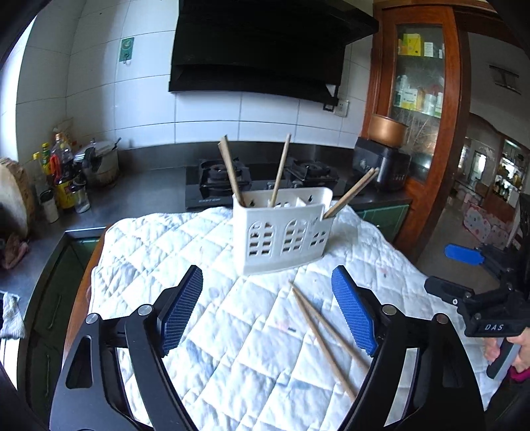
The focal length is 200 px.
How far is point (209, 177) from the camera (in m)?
0.763
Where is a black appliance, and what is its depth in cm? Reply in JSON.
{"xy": [393, 162], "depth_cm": 83.5}
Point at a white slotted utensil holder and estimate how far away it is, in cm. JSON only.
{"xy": [288, 235], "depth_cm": 35.1}
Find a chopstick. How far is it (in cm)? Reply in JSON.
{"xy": [372, 172], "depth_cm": 28.4}
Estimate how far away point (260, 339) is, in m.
0.257
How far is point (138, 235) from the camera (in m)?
0.426
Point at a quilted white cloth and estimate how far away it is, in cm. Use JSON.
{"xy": [247, 364], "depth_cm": 22.0}
